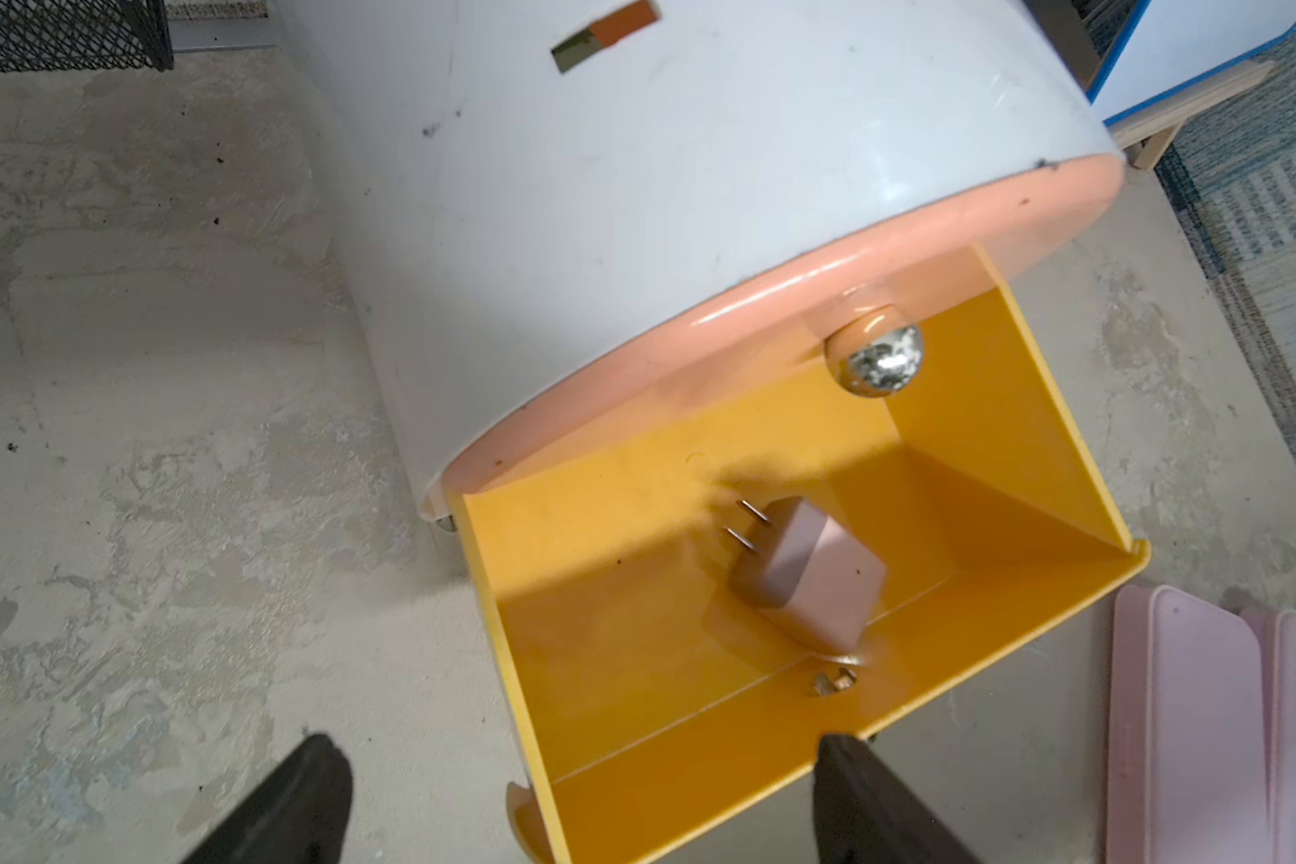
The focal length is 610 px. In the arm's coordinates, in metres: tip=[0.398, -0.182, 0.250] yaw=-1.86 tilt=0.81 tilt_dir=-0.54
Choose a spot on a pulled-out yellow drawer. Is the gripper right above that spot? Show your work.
Pulled-out yellow drawer: pixel (673, 717)
Going straight down, the gripper lands at: (527, 715)
Gap right in the picture: about 0.067 m
Gap up in the picture: about -0.011 m
Picture right, in the arm's axes = (cos(yaw), sin(yaw)) = (cos(-1.86), sin(-1.86)) = (-0.285, -0.958)
Picture up, in the arm's axes = (-sin(yaw), cos(yaw)) = (0.958, -0.285)
Move = gap right * picture right + gap up * picture up = 0.067 * (-0.285, -0.958) + (-0.011) * (0.958, -0.285) = (-0.030, -0.061) m
Target = tip + move = (0.398, -0.182) + (-0.030, -0.061) = (0.368, -0.243) m
Length of the move = sqrt((-0.030)^2 + (-0.061)^2) = 0.068 m
Lined up (within 0.02 m)? 0.068 >= 0.02, so no
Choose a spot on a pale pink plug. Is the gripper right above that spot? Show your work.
Pale pink plug: pixel (811, 578)
Going straight down, the gripper lands at: (527, 715)
Gap right in the picture: about 0.120 m
Gap up in the picture: about 0.037 m
Picture right, in the arm's axes = (cos(yaw), sin(yaw)) = (cos(-1.86), sin(-1.86)) = (-0.285, -0.958)
Picture up, in the arm's axes = (-sin(yaw), cos(yaw)) = (0.958, -0.285)
Move = gap right * picture right + gap up * picture up = 0.120 * (-0.285, -0.958) + 0.037 * (0.958, -0.285) = (0.001, -0.126) m
Target = tip + move = (0.398, -0.182) + (0.001, -0.126) = (0.399, -0.308) m
Length of the move = sqrt(0.001^2 + (-0.126)^2) = 0.126 m
Lined up (within 0.02 m)? 0.126 >= 0.02, so no
